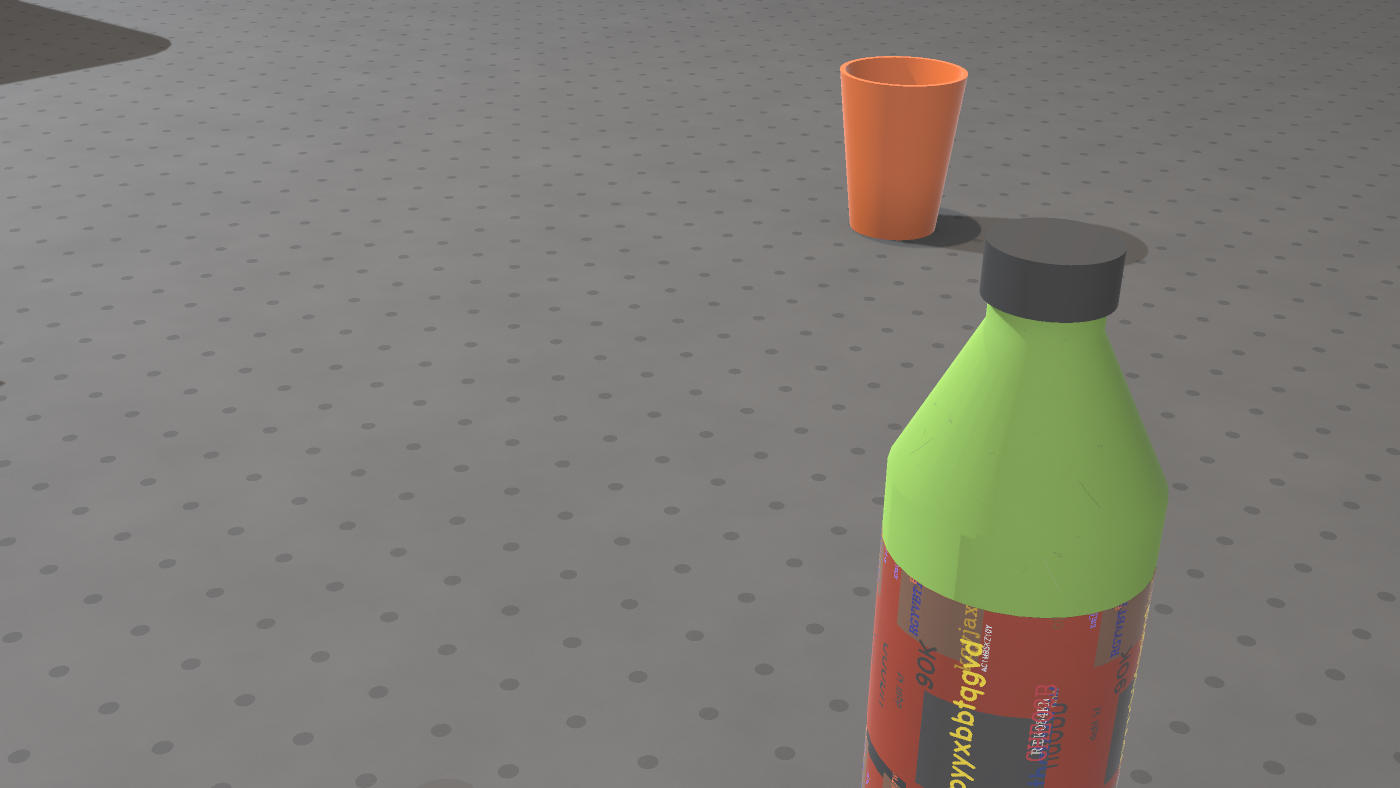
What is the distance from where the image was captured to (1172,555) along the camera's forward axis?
54.8 centimetres

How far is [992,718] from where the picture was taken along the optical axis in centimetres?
32.9

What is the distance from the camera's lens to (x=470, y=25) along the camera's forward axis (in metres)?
1.39

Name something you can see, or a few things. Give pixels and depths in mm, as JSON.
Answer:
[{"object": "bottle", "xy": [1018, 537], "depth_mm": 308}]

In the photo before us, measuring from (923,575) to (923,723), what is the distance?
0.131ft

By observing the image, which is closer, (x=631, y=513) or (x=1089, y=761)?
(x=1089, y=761)

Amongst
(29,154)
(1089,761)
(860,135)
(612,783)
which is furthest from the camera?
(29,154)

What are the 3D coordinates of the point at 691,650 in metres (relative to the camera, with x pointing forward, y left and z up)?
(0.491, 0.003, -0.088)

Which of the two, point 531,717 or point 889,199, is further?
point 889,199

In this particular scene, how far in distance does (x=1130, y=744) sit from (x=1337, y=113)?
0.85 meters

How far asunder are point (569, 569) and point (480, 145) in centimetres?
56.1

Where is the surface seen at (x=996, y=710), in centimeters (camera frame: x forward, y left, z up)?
(32.8, -6.8, -7.2)

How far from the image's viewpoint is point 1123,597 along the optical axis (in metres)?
0.32

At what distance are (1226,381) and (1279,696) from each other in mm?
249

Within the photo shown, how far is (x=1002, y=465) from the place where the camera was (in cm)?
31.0

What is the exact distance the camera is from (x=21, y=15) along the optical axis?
1.41 meters

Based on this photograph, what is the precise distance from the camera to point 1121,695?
33.7 centimetres

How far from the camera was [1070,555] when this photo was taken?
30.8 centimetres
